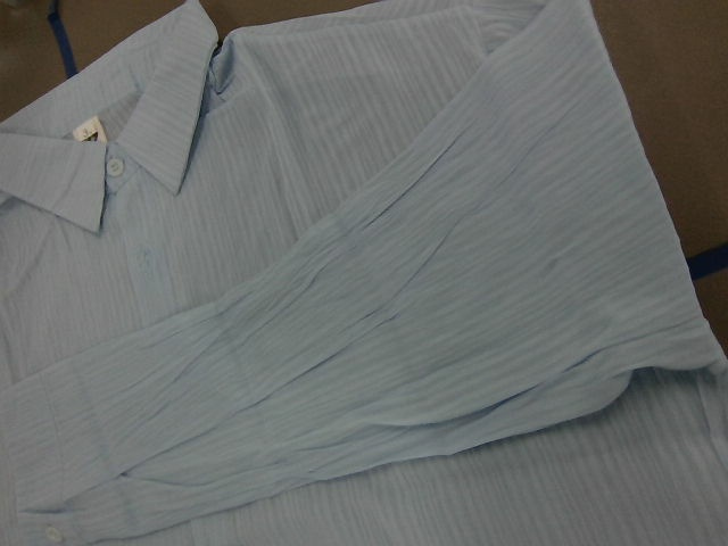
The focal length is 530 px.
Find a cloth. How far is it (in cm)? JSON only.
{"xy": [430, 319], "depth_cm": 26.9}
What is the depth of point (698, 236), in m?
0.23
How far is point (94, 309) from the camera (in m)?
0.35
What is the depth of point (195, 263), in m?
0.33
